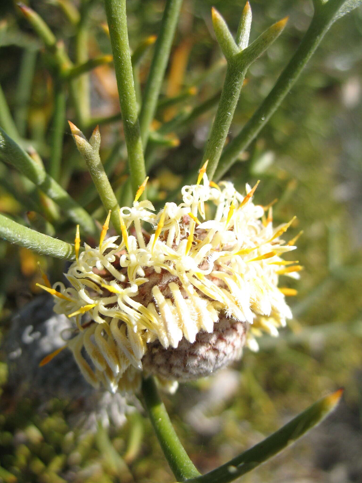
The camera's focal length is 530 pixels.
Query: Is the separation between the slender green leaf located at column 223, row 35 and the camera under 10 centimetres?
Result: yes
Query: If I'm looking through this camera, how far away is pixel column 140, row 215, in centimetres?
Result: 7.6 centimetres
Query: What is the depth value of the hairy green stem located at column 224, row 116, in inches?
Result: 2.9 inches
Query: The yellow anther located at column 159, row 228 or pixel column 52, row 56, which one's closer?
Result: the yellow anther located at column 159, row 228
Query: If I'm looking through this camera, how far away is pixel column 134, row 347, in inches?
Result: 2.9 inches
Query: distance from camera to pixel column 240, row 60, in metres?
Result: 0.071 metres
